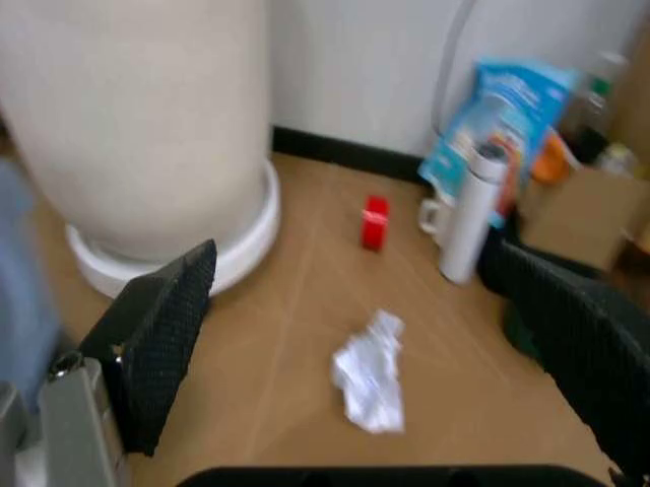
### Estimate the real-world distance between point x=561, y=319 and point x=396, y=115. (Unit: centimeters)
83.6 cm

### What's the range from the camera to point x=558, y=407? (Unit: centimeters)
56.2 cm

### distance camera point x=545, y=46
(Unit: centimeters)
71.8 cm

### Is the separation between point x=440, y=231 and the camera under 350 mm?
no

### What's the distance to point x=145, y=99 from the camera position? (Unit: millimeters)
407 mm

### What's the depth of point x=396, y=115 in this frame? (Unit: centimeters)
87.0 cm

